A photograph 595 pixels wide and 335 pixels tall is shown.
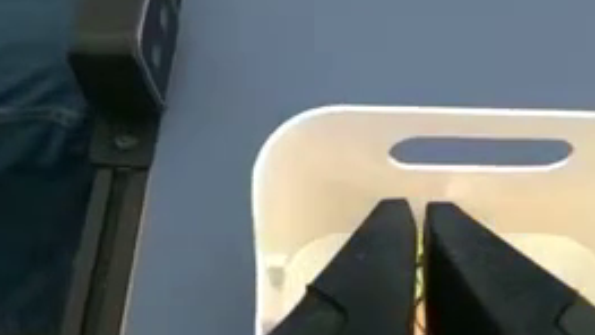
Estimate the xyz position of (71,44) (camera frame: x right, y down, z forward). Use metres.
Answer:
(-0.076, -0.042, 0.252)

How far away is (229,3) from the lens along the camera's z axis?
1.044 feet

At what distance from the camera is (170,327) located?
259mm

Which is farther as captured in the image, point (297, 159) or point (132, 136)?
point (132, 136)

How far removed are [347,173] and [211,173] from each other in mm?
71

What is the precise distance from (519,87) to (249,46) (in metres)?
0.115

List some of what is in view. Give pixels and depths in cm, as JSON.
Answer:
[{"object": "white tray", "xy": [498, 132], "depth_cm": 21.0}]

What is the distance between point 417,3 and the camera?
1.055ft

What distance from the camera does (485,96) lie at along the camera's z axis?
11.86 inches

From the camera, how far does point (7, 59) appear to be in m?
0.576

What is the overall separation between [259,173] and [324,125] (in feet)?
0.079

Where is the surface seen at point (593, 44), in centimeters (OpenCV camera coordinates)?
(13.2, -5.5, 31.4)

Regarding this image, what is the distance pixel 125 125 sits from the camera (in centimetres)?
28.8

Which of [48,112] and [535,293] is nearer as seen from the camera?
[535,293]

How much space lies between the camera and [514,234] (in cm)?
27.0

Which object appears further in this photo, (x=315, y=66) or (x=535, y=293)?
(x=315, y=66)

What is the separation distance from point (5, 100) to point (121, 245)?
0.360 meters

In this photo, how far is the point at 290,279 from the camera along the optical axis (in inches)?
10.19
